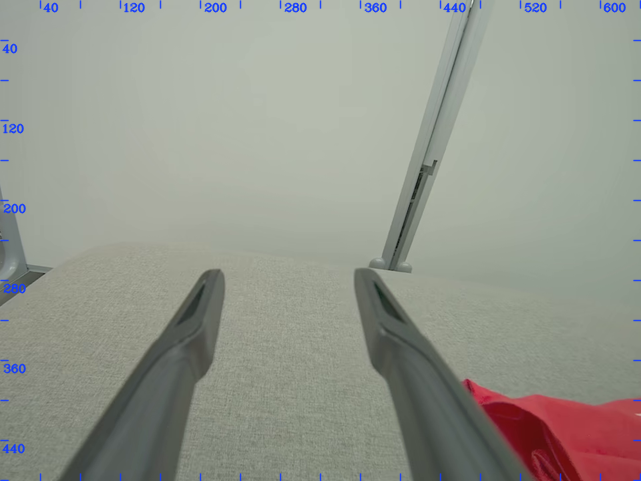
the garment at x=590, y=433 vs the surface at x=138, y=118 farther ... surface at x=138, y=118
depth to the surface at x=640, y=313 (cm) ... 55.4
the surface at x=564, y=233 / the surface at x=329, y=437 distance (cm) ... 91.3
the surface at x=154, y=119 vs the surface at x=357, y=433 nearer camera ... surface at x=357, y=433
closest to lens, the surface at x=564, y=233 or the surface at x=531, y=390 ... surface at x=531, y=390
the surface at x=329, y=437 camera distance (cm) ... 22.1
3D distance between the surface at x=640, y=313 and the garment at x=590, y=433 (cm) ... 47.0
